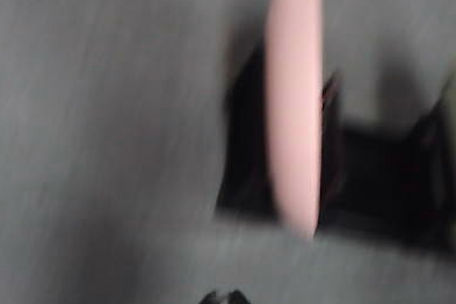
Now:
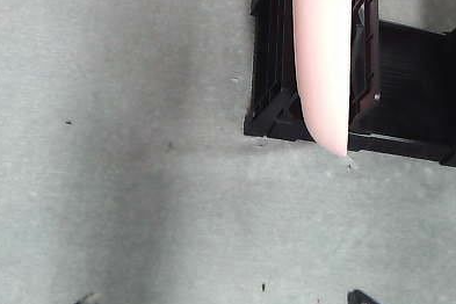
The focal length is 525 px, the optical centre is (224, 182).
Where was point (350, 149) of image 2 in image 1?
[317, 232]
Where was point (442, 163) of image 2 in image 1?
[404, 250]
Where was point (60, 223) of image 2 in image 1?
[30, 293]
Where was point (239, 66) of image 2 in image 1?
[213, 151]
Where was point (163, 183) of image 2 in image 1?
[135, 258]
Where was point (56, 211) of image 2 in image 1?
[26, 281]
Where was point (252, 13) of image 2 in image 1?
[226, 104]
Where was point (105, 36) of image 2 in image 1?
[88, 117]
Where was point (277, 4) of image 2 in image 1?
[250, 95]
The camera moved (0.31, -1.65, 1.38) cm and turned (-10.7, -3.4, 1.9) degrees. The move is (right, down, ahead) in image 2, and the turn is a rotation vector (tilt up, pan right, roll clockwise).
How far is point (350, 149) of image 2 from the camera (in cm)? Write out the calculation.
Same point in image 1: (317, 232)
Lens distortion: small
Corrected for the turn = (317, 232) rotated by (10.7, 3.4, -1.9) degrees = (350, 130)
Shift in y = 130 - 149 = -19 px
Pixels from centre = 130 - 182 = -52 px
Depth = (focal length * move down - pixels from centre * move ahead) / shift = (525 * (-1.65) - (-52) * 1.38) / (-19) = (-866.25 - (-71.76)) / (-19) = -794.49 / (-19) = 41.8 cm
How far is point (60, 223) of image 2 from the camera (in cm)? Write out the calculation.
Same point in image 1: (30, 293)
Lens distortion: small
Corrected for the turn = (30, 293) rotated by (10.7, 3.4, -1.9) degrees = (71, 198)
Shift in y = 198 - 223 = -25 px
Pixels from centre = 198 - 182 = 16 px
Depth = (focal length * move down - pixels from centre * move ahead) / shift = (525 * (-1.65) - 16 * 1.38) / (-25) = (-866.25 - 22.08) / (-25) = -888.33 / (-25) = 35.5 cm
